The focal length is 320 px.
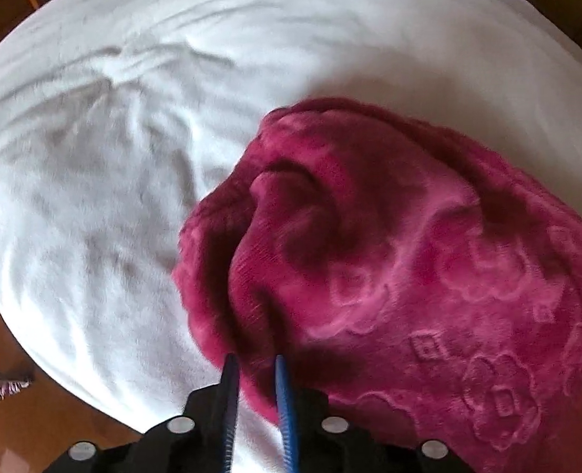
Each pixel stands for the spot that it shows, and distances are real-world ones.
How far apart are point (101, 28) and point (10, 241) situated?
1.053 ft

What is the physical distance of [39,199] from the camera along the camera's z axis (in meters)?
0.258

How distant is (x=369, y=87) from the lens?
1.022 ft

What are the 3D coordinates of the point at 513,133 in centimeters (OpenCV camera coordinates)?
(25.5, -12.6, 29.4)

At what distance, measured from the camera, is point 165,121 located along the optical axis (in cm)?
30.7

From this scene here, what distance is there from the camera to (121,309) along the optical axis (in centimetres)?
23.8

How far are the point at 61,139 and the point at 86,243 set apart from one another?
0.136 meters

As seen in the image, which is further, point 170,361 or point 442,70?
point 442,70

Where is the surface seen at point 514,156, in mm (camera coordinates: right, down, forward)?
(246, -97, 289)

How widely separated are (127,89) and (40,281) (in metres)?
0.235

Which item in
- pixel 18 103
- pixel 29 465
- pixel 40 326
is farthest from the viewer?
pixel 29 465

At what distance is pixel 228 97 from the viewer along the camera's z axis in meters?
0.320

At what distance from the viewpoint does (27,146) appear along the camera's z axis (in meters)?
0.275

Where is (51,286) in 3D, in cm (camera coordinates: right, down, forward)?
(-21.6, 3.9, 23.4)

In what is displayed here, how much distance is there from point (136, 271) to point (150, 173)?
0.317ft

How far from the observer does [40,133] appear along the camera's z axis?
282 mm

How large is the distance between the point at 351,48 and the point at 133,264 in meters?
0.323

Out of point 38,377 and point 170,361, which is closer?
point 170,361

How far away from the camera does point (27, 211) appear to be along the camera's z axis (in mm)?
255

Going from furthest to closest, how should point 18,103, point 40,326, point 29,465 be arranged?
point 29,465
point 18,103
point 40,326

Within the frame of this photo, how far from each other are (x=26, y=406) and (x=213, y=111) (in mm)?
1198

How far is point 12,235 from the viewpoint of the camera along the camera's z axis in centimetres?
24.9

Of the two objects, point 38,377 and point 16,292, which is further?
point 38,377
